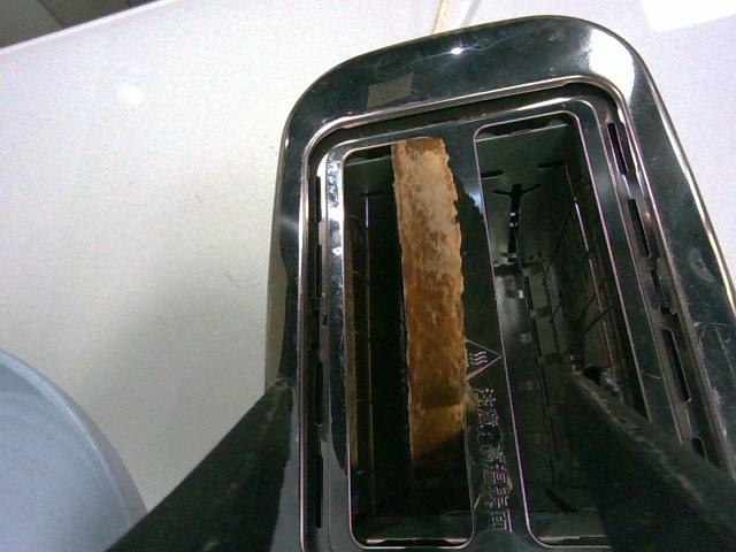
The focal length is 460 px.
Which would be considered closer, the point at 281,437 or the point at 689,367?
the point at 281,437

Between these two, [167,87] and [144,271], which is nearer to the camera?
[144,271]

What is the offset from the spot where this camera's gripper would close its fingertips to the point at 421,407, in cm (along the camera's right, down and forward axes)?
(0.7, 1.4, 3.1)

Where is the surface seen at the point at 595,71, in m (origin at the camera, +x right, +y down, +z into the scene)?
(0.085, -0.079, 0.172)

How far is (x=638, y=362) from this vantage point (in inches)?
5.42

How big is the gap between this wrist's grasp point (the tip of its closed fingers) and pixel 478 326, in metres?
0.060

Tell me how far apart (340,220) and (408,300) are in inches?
2.48

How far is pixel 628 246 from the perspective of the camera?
0.489ft

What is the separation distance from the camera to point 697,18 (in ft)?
1.245

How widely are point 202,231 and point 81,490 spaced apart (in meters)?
0.327

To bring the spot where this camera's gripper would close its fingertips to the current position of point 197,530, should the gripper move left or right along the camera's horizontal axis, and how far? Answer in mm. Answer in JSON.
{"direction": "left", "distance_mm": 31}

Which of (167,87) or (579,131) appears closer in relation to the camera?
(579,131)

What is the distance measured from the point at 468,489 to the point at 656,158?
0.127 m

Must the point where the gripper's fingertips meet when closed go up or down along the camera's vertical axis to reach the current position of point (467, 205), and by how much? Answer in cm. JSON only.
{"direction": "up", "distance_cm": 5.1}

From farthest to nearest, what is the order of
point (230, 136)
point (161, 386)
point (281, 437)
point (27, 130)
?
1. point (27, 130)
2. point (230, 136)
3. point (161, 386)
4. point (281, 437)

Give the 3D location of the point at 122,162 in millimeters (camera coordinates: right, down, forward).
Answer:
(-265, -128, 487)

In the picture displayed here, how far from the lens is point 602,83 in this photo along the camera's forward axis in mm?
170

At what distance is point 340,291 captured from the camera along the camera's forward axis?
0.168m

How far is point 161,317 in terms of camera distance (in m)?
0.411

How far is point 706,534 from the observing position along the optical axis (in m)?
0.062

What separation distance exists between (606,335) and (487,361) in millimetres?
44

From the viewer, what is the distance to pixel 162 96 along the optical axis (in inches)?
19.92

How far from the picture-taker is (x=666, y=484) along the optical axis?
0.223ft

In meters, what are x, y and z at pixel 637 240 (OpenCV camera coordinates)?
(0.088, -0.013, 0.149)

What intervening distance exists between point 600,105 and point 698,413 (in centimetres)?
11.0

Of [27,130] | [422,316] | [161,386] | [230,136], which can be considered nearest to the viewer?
[422,316]

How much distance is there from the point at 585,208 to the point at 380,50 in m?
0.113
